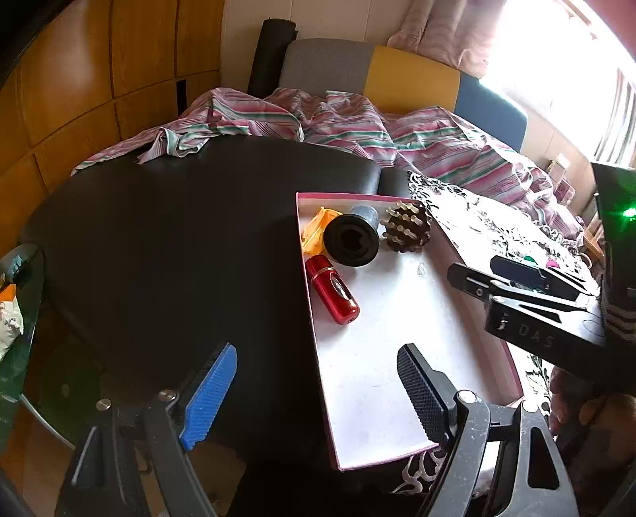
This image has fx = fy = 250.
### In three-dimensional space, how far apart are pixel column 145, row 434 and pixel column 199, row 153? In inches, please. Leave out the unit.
22

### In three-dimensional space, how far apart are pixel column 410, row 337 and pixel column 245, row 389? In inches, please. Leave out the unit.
6

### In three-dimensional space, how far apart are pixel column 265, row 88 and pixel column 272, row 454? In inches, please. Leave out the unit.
50

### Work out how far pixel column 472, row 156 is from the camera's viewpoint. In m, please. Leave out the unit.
0.55

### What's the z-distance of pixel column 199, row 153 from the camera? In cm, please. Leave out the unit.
44

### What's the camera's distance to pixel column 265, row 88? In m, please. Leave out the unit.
0.87

